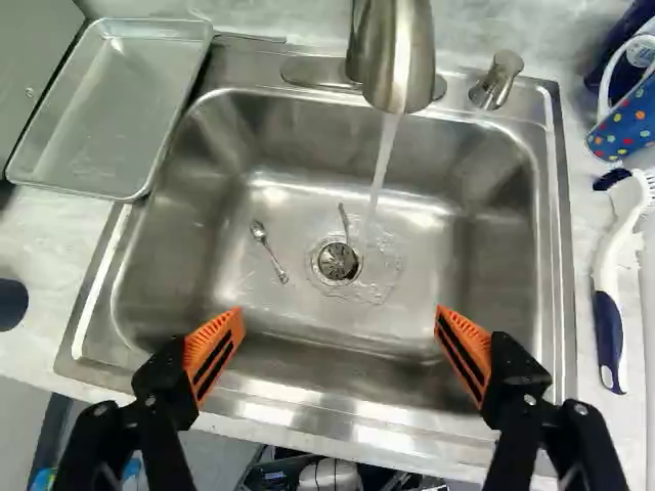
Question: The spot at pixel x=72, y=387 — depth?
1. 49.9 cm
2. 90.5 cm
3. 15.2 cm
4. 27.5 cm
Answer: 4

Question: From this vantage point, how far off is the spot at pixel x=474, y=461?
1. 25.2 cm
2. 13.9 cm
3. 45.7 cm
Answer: 1

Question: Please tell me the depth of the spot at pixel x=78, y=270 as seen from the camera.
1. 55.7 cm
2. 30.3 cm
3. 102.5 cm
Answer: 2

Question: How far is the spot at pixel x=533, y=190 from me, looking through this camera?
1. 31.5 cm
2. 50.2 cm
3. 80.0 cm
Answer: 1

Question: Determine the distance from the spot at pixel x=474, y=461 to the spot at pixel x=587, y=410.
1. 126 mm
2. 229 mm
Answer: 2

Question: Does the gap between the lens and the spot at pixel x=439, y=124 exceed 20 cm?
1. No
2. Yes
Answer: 2

